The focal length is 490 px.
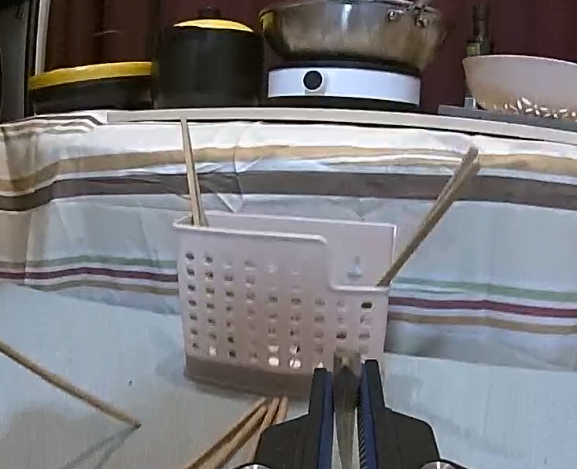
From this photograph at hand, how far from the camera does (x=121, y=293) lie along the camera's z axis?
72.7 cm

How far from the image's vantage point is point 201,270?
406mm

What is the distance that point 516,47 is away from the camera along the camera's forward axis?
36.17 inches

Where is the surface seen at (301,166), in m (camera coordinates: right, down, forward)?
(0.016, -0.082, 0.581)

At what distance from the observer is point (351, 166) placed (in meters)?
0.560

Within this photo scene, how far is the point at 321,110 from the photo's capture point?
64.9 centimetres

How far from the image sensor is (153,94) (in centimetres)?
86.8

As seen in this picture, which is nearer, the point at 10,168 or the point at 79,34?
the point at 10,168

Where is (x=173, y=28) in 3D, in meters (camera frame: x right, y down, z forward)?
(-0.209, -0.362, 0.782)

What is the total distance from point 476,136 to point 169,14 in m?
0.927

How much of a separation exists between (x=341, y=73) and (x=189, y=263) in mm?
399

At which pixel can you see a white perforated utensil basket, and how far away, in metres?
(281, 304), 0.391 metres

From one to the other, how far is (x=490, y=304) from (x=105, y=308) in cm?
47.6

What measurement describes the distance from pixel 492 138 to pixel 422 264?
18.5cm

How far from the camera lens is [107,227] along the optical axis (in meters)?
0.713

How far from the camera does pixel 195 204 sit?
0.449 meters

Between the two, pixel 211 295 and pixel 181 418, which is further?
pixel 211 295

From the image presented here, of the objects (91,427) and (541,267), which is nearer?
(91,427)
